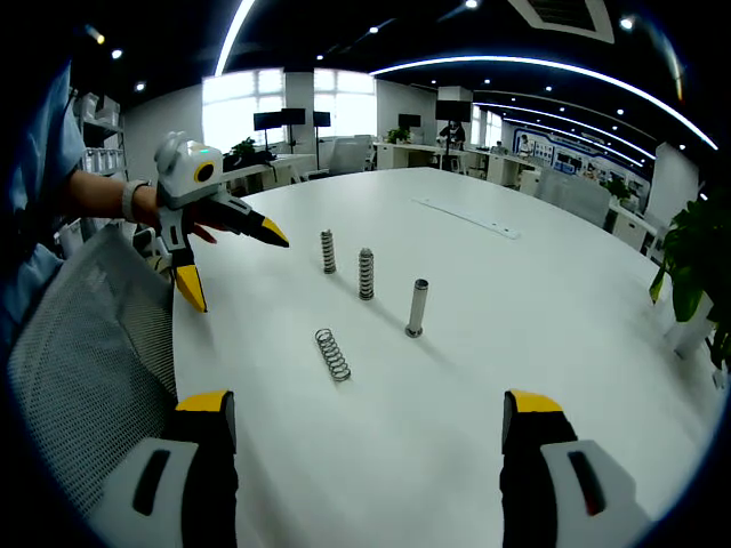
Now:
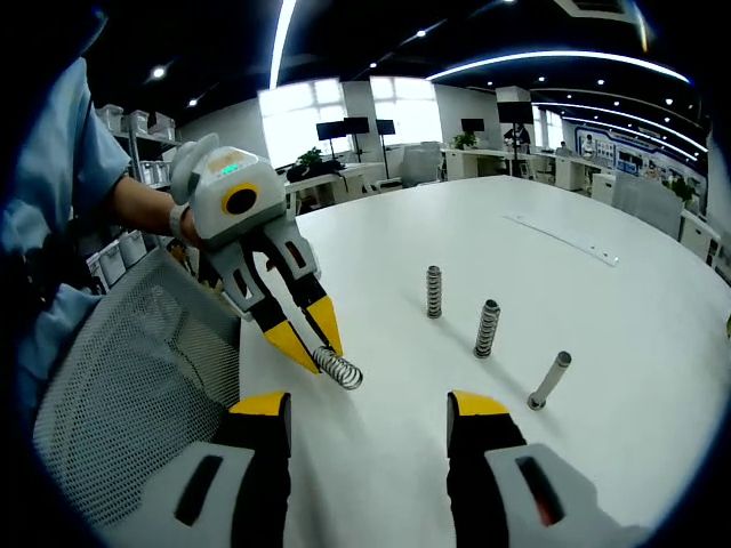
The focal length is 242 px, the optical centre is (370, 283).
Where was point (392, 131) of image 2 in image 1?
[327, 124]
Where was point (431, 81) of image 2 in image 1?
[373, 76]
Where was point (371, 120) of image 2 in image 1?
[309, 112]
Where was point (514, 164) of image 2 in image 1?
[445, 160]
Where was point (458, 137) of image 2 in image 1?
[392, 132]
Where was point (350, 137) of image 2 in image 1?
[285, 128]
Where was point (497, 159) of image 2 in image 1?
[429, 154]
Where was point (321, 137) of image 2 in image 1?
[257, 127]
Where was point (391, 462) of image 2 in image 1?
[296, 383]
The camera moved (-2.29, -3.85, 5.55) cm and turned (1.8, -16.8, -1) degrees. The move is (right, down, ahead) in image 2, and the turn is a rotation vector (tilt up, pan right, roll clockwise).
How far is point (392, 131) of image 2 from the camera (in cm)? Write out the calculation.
In image 1: (327, 124)
Lens distortion: too large to triangulate
Estimated depth ≈ 404.7 cm
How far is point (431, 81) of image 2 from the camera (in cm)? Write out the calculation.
In image 1: (373, 76)
Lens distortion: too large to triangulate
Estimated depth ≈ 386.5 cm
